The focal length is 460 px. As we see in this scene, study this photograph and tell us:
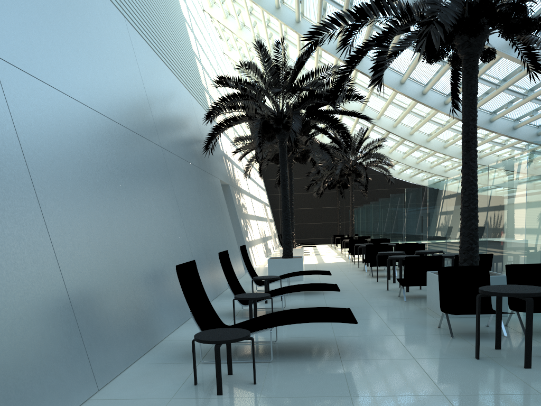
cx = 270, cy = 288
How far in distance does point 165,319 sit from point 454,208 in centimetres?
847

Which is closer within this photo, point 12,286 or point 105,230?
point 12,286

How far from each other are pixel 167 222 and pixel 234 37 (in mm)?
22818

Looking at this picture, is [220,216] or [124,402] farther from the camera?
[220,216]

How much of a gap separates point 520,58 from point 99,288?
41.7 feet

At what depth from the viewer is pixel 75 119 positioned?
5579 mm

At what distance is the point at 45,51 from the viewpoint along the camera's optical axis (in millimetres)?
5265

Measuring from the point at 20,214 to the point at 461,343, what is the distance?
5071mm

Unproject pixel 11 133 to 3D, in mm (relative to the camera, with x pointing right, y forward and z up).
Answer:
(-2354, 4193, 1413)

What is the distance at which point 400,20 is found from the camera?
21.6 feet

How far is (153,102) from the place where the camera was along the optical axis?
9.41 metres

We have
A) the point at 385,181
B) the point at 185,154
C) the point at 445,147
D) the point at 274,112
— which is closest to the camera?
the point at 185,154

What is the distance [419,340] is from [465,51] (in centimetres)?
469

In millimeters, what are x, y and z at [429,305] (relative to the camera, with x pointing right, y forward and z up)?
(2792, 8073, -289)

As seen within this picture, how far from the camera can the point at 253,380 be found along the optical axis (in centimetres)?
455

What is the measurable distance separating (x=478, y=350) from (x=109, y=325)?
4085 millimetres

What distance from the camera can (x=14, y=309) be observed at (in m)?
3.62

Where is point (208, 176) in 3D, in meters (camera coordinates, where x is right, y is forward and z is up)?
(-1.81, 13.41, 3.26)

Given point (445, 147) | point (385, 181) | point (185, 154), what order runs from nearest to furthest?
point (185, 154), point (445, 147), point (385, 181)

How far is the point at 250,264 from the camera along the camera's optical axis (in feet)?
36.4

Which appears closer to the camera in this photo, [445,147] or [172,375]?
[172,375]

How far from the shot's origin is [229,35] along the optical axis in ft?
89.4

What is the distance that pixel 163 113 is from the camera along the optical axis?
32.8ft
